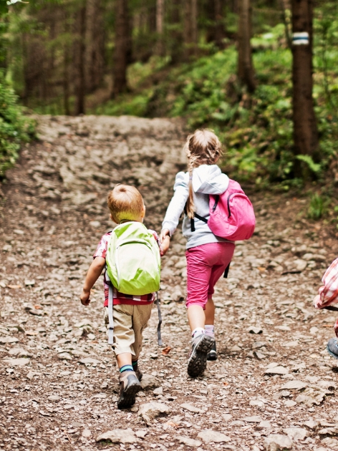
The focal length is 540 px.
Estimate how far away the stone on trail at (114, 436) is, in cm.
331.1
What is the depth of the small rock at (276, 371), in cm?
441.8
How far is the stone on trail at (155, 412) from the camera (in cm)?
365.0
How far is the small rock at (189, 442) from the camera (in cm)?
330.5
